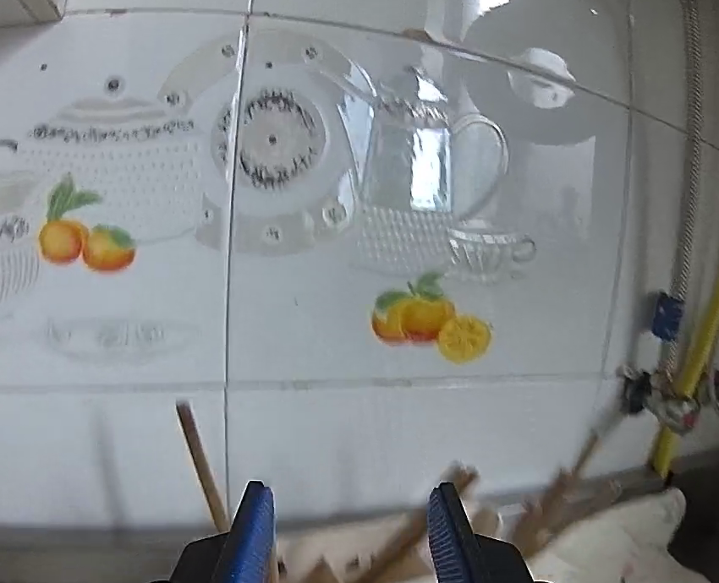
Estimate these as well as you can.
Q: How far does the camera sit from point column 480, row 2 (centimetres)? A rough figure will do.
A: 35 cm
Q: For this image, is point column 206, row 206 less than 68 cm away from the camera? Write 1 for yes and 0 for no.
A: 1
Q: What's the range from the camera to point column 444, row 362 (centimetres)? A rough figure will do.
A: 39 cm
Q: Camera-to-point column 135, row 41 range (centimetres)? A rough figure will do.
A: 28 cm
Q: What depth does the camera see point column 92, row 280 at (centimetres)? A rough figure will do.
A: 30 cm
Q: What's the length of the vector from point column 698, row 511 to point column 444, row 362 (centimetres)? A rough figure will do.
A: 44 cm
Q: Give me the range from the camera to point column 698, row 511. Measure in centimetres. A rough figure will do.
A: 51 cm
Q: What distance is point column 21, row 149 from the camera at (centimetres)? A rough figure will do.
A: 27 cm
